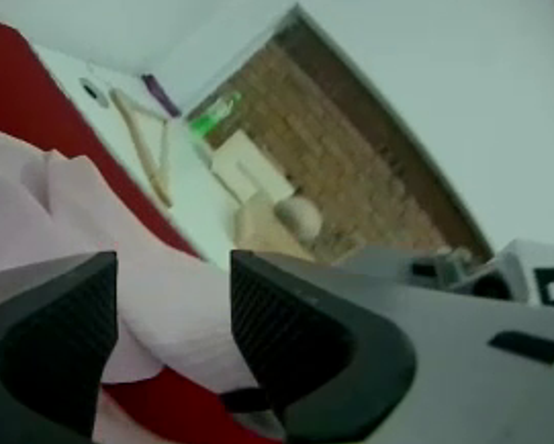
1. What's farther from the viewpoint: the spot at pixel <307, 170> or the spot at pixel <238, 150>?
spot at pixel <307, 170>
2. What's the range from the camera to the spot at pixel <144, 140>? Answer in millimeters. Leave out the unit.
443
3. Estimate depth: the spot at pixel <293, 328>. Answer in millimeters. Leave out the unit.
86
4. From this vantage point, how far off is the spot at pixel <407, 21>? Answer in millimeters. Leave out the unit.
1124
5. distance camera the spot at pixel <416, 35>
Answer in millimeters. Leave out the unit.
1151
